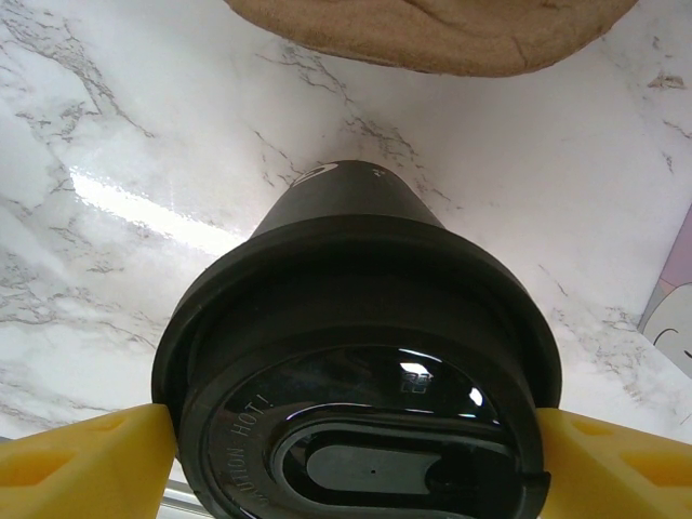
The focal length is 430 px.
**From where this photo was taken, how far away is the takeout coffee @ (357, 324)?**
Around 6.7 cm.

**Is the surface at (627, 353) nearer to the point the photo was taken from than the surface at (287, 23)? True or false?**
False.

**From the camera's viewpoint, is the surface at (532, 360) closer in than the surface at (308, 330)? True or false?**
False.

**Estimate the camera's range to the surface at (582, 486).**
Around 7.1 cm.

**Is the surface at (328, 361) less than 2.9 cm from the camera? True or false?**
False.

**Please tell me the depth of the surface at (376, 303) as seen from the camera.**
Around 7.0 cm.

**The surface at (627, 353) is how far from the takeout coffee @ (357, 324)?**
Around 22.4 cm.

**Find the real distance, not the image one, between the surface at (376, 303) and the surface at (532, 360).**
Around 4.1 cm.

